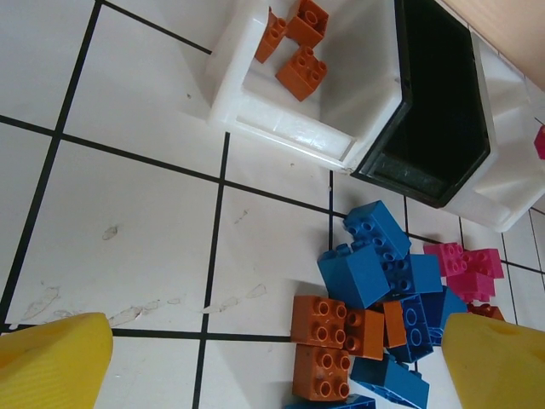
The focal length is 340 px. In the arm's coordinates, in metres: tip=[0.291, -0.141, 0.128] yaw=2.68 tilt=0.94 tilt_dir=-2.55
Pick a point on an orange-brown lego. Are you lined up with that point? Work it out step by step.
Orange-brown lego: pixel (320, 370)
Going straight down, the gripper lands at: (154, 323)
Offset right in the picture: about 0.103 m
Offset up in the picture: about -0.029 m
Picture right, in the arm's axes = (cos(yaw), sin(yaw)) = (cos(2.68), sin(2.68)) = (-0.895, 0.445)
Picture up, in the arm's axes = (-sin(yaw), cos(yaw)) = (-0.445, -0.895)
Move = offset right * picture right + offset up * picture up = 0.103 * (-0.895, 0.445) + (-0.029) * (-0.445, -0.895) = (-0.079, 0.072) m
Target = tip + move = (0.291, -0.141) + (-0.079, 0.072) = (0.212, -0.069) m
Length of the move = sqrt((-0.079)^2 + 0.072^2) = 0.107 m
Lined up (within 0.02 m)? 0.107 >= 0.02, so no
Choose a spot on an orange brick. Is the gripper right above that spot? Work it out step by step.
Orange brick: pixel (364, 327)
Going straight down, the gripper lands at: (154, 323)
Offset right in the picture: about 0.132 m
Offset up in the picture: about -0.003 m
Picture right, in the arm's axes = (cos(yaw), sin(yaw)) = (cos(2.68), sin(2.68)) = (-0.895, 0.445)
Picture up, in the arm's axes = (-sin(yaw), cos(yaw)) = (-0.445, -0.895)
Move = offset right * picture right + offset up * picture up = 0.132 * (-0.895, 0.445) + (-0.003) * (-0.445, -0.895) = (-0.117, 0.061) m
Target = tip + move = (0.291, -0.141) + (-0.117, 0.061) = (0.174, -0.080) m
Length of the move = sqrt((-0.117)^2 + 0.061^2) = 0.132 m
Lined up (within 0.02 m)? 0.132 >= 0.02, so no
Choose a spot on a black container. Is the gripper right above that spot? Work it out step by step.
Black container: pixel (430, 148)
Going straight down, the gripper lands at: (154, 323)
Offset right in the picture: about 0.245 m
Offset up in the picture: about 0.165 m
Picture right, in the arm's axes = (cos(yaw), sin(yaw)) = (cos(2.68), sin(2.68)) = (-0.895, 0.445)
Picture up, in the arm's axes = (-sin(yaw), cos(yaw)) = (-0.445, -0.895)
Move = offset right * picture right + offset up * picture up = 0.245 * (-0.895, 0.445) + 0.165 * (-0.445, -0.895) = (-0.293, -0.039) m
Target = tip + move = (0.291, -0.141) + (-0.293, -0.039) = (-0.002, -0.180) m
Length of the move = sqrt((-0.293)^2 + (-0.039)^2) = 0.296 m
Lined up (within 0.02 m)? 0.296 >= 0.02, so no
